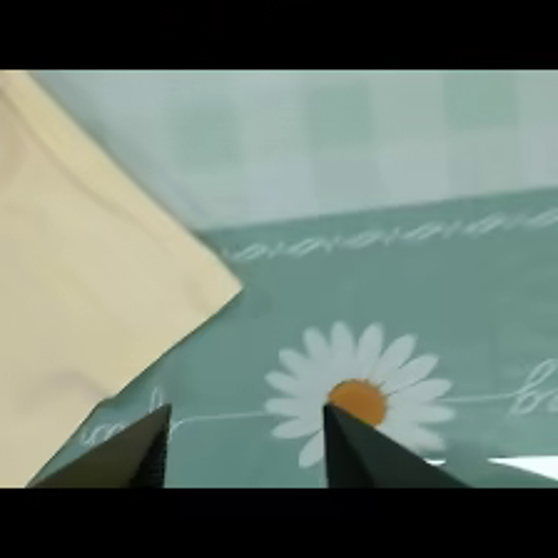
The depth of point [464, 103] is 12.9 in.
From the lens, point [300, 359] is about 14.9 in away.
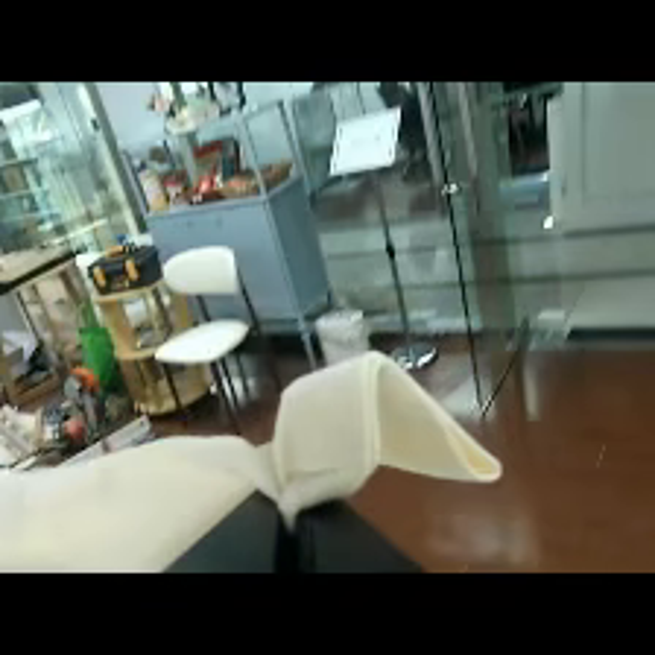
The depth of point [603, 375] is 98.3 in.
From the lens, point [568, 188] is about 115.0 in away.
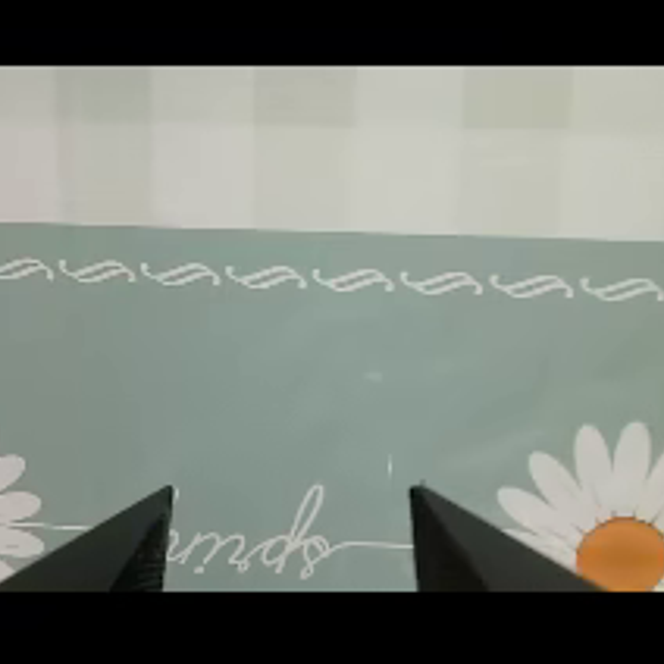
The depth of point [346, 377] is 11.9 in.
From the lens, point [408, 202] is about 11.4 in away.
